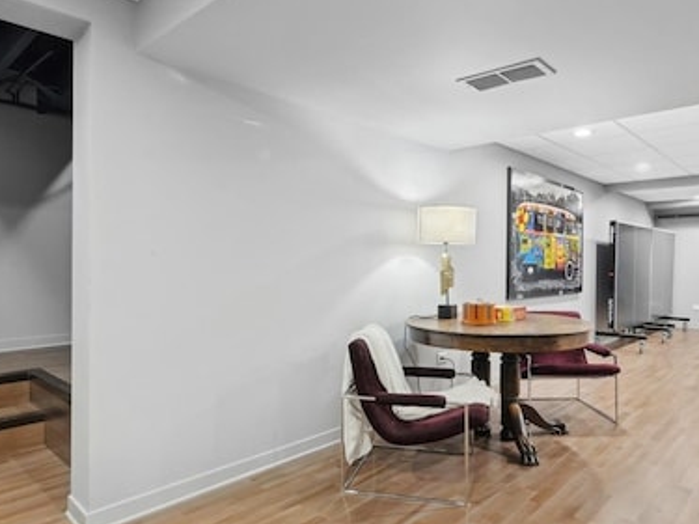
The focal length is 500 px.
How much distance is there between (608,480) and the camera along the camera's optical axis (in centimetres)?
296

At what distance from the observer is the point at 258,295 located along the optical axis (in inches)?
128

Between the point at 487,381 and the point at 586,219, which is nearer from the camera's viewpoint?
the point at 487,381

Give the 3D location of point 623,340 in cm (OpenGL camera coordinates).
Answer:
(443, -126, -773)

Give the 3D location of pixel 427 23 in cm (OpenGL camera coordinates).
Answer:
(37, 109, -230)

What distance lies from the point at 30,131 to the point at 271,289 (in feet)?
10.7

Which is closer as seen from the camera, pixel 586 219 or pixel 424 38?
pixel 424 38

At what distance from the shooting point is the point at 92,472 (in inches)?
101

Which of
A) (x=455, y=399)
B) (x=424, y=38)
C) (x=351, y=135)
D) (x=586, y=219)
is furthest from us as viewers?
(x=586, y=219)

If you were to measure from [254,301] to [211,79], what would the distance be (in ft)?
4.43

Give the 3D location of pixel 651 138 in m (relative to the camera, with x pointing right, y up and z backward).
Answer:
(3.21, 1.30, -5.10)

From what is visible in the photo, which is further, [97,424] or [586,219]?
[586,219]

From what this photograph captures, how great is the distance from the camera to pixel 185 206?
9.60ft

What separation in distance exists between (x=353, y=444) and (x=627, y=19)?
2661 millimetres

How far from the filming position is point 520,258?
5.59 meters

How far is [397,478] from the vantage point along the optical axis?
3.09 m

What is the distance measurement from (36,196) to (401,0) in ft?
13.9

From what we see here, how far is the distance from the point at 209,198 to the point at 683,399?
4.76m

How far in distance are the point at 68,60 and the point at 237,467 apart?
324 cm

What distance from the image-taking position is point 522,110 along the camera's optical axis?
11.4 ft

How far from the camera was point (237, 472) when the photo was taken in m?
3.13

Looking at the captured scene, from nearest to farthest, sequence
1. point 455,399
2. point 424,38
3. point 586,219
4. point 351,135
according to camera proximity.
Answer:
point 424,38, point 455,399, point 351,135, point 586,219

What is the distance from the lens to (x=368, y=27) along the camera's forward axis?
235 centimetres
